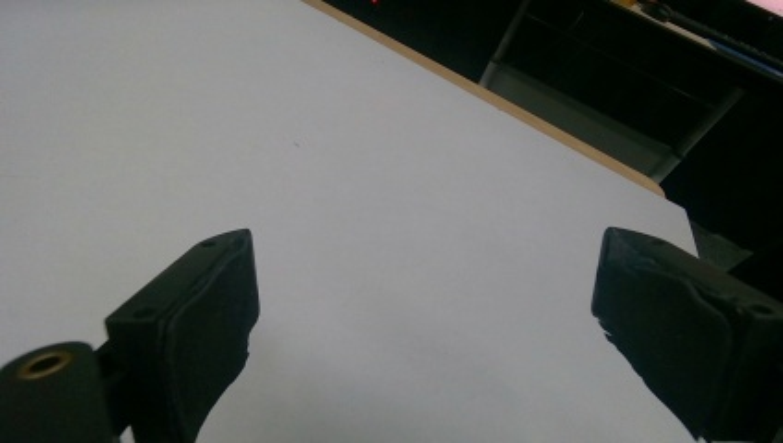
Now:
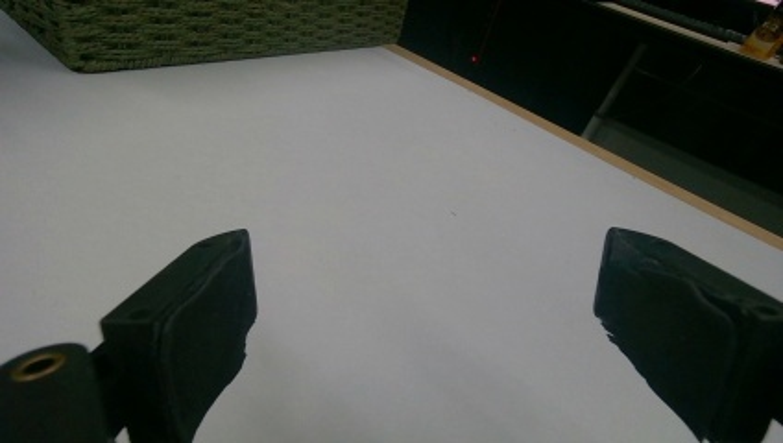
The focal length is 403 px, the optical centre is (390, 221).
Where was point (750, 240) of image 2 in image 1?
[594, 165]
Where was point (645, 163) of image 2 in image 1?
[536, 107]
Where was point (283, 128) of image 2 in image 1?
[90, 51]
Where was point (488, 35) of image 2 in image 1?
out of view
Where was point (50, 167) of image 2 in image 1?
out of view
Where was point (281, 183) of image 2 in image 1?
[76, 113]
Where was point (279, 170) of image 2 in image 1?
[76, 99]
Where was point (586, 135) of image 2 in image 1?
[483, 82]
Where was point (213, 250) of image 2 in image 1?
on the gripper
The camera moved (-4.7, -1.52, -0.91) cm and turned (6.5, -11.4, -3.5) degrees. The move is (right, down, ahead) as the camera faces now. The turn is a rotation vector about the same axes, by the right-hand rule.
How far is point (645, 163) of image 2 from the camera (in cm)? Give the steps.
Same point in image 1: (536, 107)
Lens distortion: small
With the camera's turn undone = (536, 107) rotated by (-6.5, 11.4, 3.5) degrees = (636, 159)
Disparity in x = 636 − 645 = -9 px, too small to triangulate
Depth ≈ 155.6 cm
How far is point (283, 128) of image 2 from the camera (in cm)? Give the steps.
Same point in image 1: (90, 51)
Lens distortion: small
With the camera's turn undone = (90, 51) rotated by (-6.5, 11.4, 3.5) degrees = (216, 105)
Disparity in x = 216 − 283 = -67 px
Pixels from centre = 216 − 390 = -174 px
Depth = (focal length × move right − pixels from centre × move ahead) / disparity = (403 × (-4.7) − (-174) × (-0.91)) / (-67) = (-1894.1 − 158.34) / (-67) = -2052.44 / (-67) = 30.6 cm
